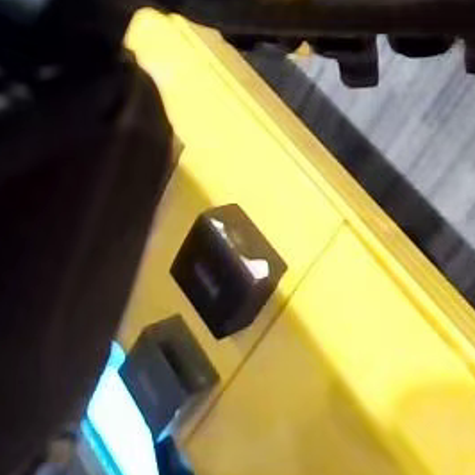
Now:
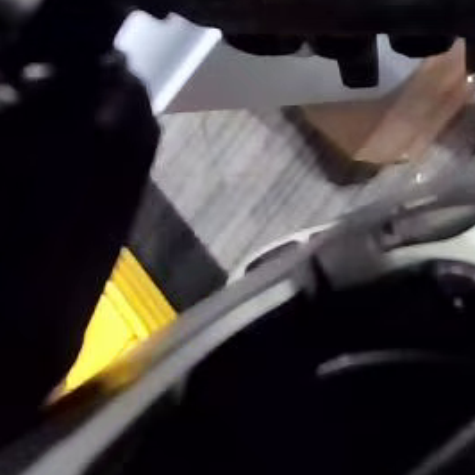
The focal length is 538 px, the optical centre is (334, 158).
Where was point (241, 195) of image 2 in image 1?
[410, 108]
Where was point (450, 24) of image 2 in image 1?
on the gripper
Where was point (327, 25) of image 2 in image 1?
on the gripper
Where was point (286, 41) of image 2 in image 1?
on the gripper
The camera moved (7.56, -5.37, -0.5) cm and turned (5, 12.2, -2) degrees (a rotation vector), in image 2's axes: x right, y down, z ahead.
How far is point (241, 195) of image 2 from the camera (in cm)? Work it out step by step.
Match in image 1: (410, 108)
Lens distortion: small
With the camera's turn undone = (410, 108) rotated by (-5, -12.2, 2) degrees = (296, 156)
Shift in x = 296 − 241 = 55 px
Pixels from centre = 296 − 334 = -38 px
Depth = (focal length × move right − pixels from centre × move ahead) ÷ shift = (538 × 7.56 − (-38) × (-0.5)) ÷ 55 = (4067.28 − 19) ÷ 55 = 4048.28 ÷ 55 = 73.6 cm
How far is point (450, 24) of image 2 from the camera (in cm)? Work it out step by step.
Match in image 1: it moves with the camera, so can't triangulate
Depth ≈ 7.4 cm
